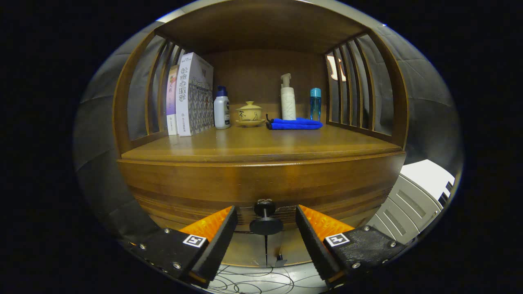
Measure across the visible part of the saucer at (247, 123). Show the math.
Actual size ≈ 6.9 cm
Edge pixels: (238, 123), (263, 122)
Size in pixels = sqrt((263 - 238)^2 + (123 - 122)^2) = 25 px
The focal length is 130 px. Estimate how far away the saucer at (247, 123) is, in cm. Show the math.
Depth = focal length * actual size / size in pixels = 130 * 6.9 / 25 = 35.9 cm
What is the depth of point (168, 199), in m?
0.147
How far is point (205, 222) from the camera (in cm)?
9.8
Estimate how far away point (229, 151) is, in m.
0.156
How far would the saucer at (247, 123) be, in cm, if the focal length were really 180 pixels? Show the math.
Depth = focal length * actual size / size in pixels = 180 * 6.9 / 25 = 49.7 cm
